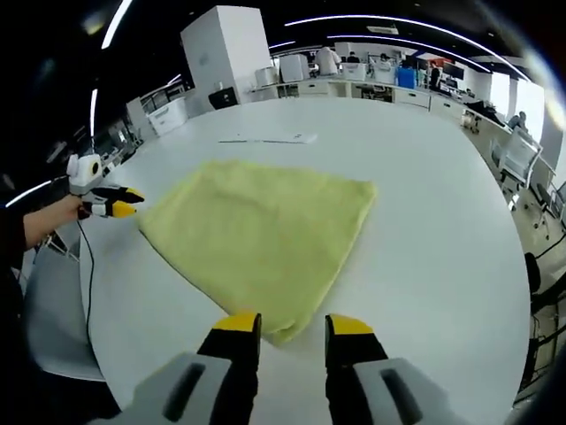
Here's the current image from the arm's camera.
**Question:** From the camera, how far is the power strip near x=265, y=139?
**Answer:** around 41.6 cm

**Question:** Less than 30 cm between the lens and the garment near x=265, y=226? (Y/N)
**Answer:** Y

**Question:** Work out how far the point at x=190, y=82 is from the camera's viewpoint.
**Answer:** around 215.4 cm

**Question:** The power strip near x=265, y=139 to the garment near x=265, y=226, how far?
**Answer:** around 29.5 cm

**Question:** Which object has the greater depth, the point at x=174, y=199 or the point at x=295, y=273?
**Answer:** the point at x=174, y=199

